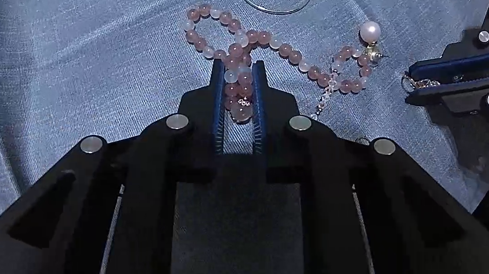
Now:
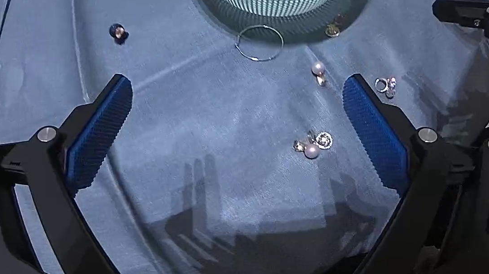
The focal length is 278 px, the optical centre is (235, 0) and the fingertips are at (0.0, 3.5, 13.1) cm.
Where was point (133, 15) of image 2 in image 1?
out of view
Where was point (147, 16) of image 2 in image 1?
out of view
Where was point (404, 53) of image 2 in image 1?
[470, 16]
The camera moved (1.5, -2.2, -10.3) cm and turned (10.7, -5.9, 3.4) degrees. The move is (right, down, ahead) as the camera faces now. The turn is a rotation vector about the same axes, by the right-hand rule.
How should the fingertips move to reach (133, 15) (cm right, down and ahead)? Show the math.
Match in image 1: out of view, so can't triangulate
Depth ≈ 27.9 cm
Right of the camera ≈ -10.7 cm
Down from the camera ≈ 1.5 cm
From the fingertips = (right, down, depth) − fingertips = (-10.7, 1.5, 27.9) − (0.0, 3.5, 13.1) = (-10.7, -2.0, 14.8) cm
Between the fingers? no
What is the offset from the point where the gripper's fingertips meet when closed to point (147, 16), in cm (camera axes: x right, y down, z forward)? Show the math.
Match in image 1: out of view, so can't triangulate
Depth ≈ 27.6 cm
Right of the camera ≈ -9.0 cm
Down from the camera ≈ 1.7 cm
From the fingertips = (right, down, depth) − fingertips = (-9.0, 1.7, 27.6) − (0.0, 3.5, 13.1) = (-9.0, -1.8, 14.5) cm
Between the fingers? no
